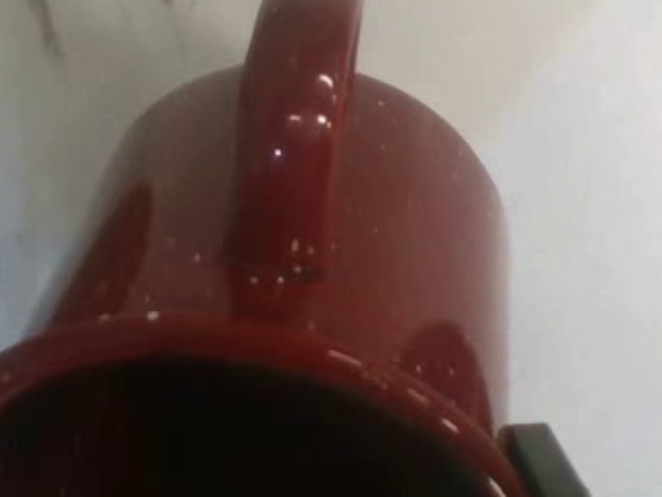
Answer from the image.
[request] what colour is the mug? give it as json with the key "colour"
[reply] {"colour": "dark red"}
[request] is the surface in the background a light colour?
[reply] yes, the background surface is a light colour.
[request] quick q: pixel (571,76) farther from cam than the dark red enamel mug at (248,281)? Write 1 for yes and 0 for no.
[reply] 1
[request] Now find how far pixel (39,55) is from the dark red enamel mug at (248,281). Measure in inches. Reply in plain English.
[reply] In the real scene, the dark red enamel mug at (248,281) and pixel (39,55) are separated by 7.9 in, point to point.
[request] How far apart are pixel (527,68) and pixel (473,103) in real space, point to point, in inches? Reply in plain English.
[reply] A string stretched from pixel (527,68) to pixel (473,103) would measure 0.7 in.
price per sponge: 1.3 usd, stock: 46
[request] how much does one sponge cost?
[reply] one sponge costs 1.3 usd.
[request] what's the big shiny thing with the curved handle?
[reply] a mug
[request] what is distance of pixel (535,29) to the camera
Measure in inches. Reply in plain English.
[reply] The distance from the camera to pixel (535,29) is 12.4 in.
